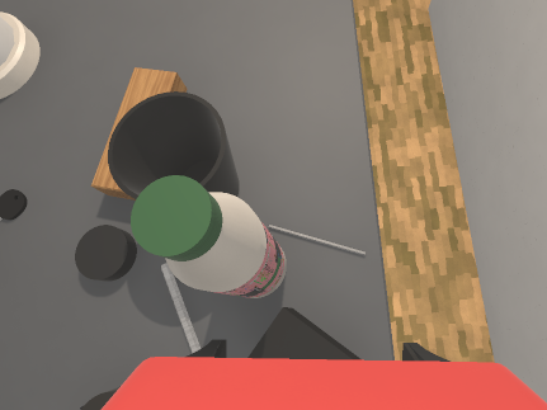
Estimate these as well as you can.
Checking the bottle located at <196, 226> against the point at <34, 375>, the farther from the camera turns out to be the point at <34, 375>.
The camera sees the key located at <6, 208> at a depth of 30.8cm.
The camera is separated from the cup located at <171, 145> by 26.4cm.
The point at <97, 155> is more remote from the camera than the point at <193, 312> by 5.5cm.
Relative to the camera, the cap located at <105, 253> sits at a depth of 26.9cm.
Relative to the camera, the point at <109, 86> sits at a depth of 33.4cm.
